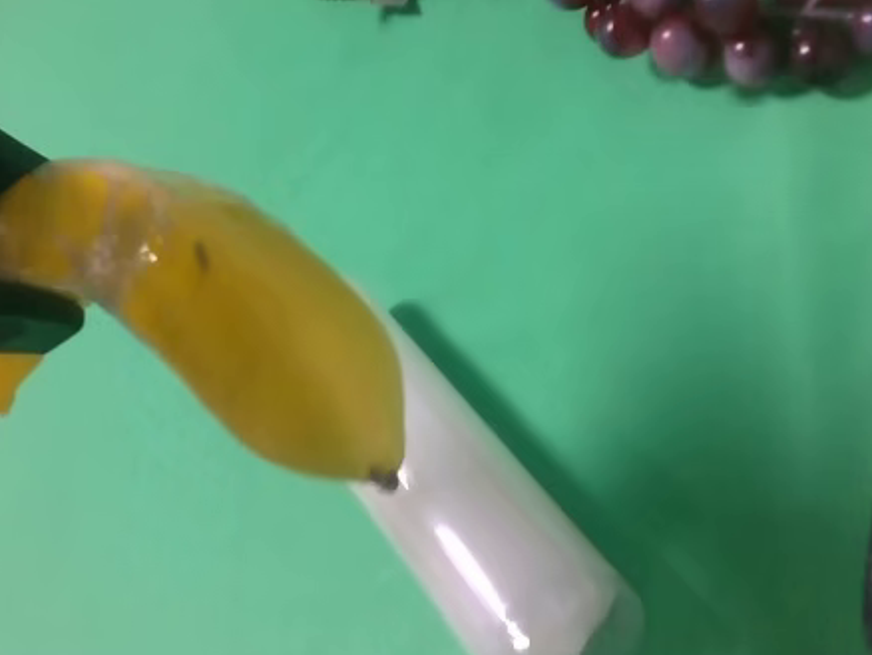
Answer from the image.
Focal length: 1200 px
Along the approach direction, how far is the banana near [231, 323] past the fingertips?
Answer: 9cm in the pointing direction.
how much to nudge the hand left or right for the banana near [231, 323]
Answer: Maybe 3cm left.
